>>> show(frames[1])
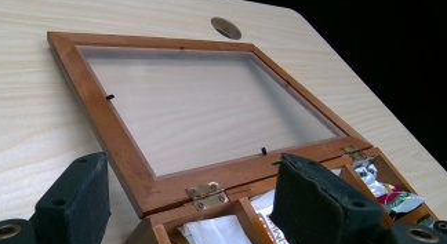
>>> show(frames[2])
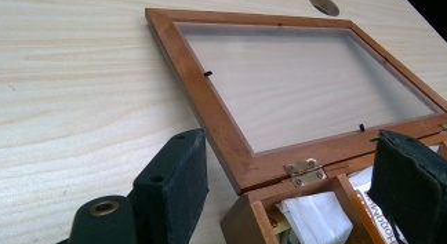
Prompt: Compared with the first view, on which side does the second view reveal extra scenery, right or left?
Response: left

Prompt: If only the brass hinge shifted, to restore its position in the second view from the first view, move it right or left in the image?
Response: right

